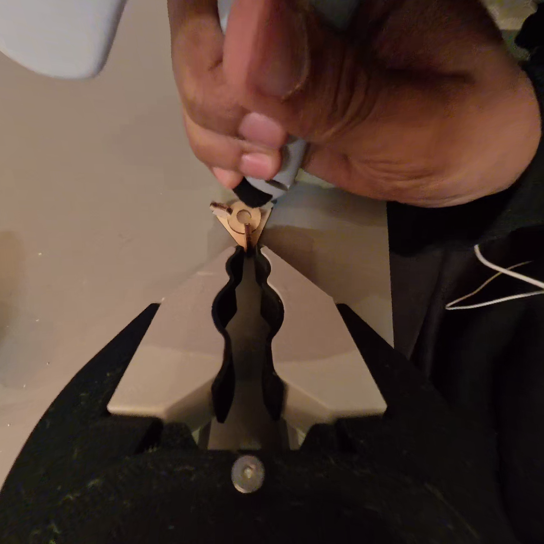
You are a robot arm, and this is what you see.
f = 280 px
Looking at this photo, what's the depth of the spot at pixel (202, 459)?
approximately 5.0 centimeters
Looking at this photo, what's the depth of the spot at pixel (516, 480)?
approximately 15.6 centimeters
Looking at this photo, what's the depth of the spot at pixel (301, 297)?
approximately 10.1 centimeters
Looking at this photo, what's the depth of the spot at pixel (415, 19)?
approximately 6.8 centimeters
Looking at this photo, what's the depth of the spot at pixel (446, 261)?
approximately 23.7 centimeters
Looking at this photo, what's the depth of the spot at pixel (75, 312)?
approximately 13.9 centimeters
